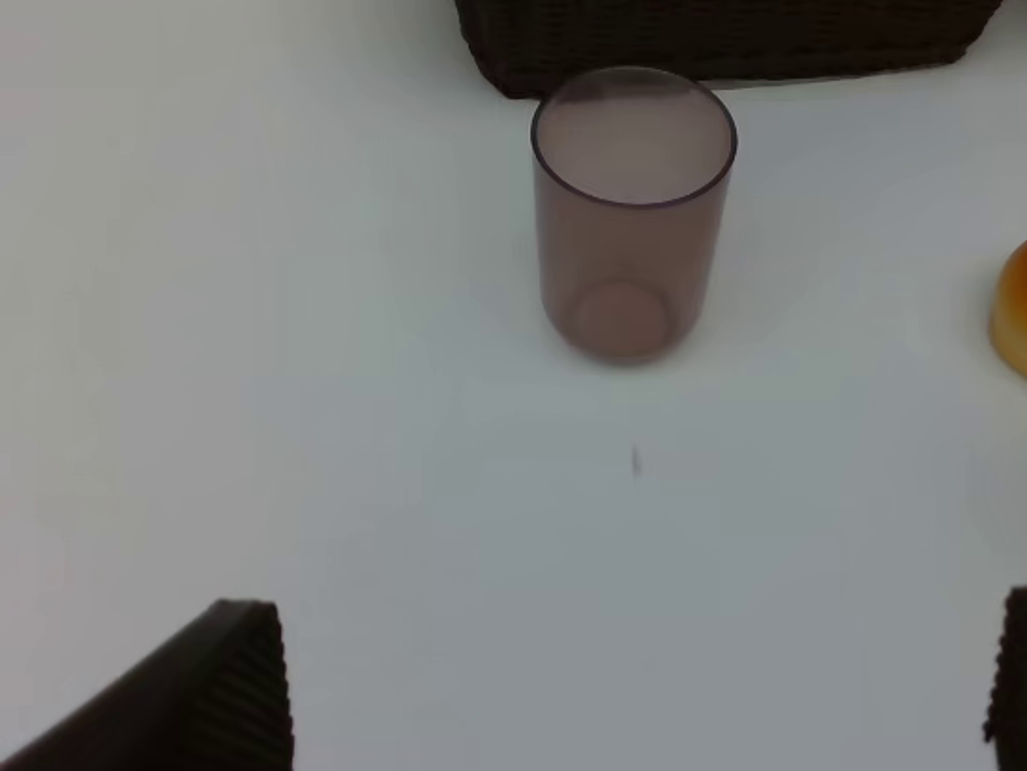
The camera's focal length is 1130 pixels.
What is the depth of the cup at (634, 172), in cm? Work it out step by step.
True size ≈ 10.6 cm
Edges: (634, 68), (634, 361)
Size in the image = 361 - 68 = 293 px
Depth = focal length * true size / size in the image = 1130 * 10.6 / 293 = 40.9 cm
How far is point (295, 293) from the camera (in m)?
0.449
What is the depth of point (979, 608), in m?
0.380
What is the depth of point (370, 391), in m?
0.423
